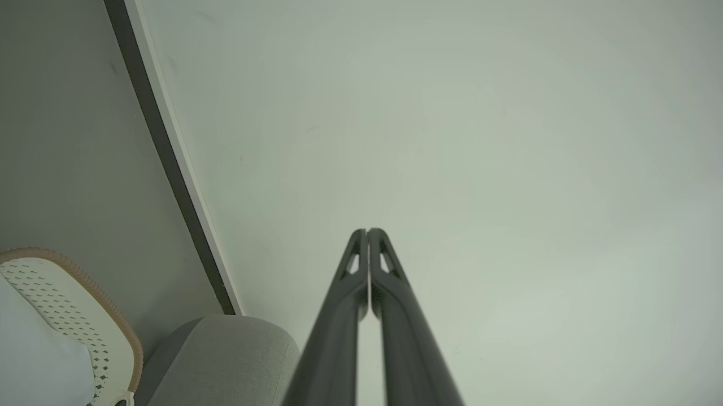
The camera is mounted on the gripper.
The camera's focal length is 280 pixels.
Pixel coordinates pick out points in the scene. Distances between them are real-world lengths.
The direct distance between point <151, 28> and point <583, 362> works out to 168 centimeters.
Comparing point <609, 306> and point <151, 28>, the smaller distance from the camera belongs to point <151, 28>.
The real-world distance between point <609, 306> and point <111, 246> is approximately 137 centimeters.
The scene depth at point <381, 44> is 52 centimeters.
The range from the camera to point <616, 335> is 95 centimeters.
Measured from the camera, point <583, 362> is 104 centimeters away.
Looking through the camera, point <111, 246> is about 53 centimeters away.
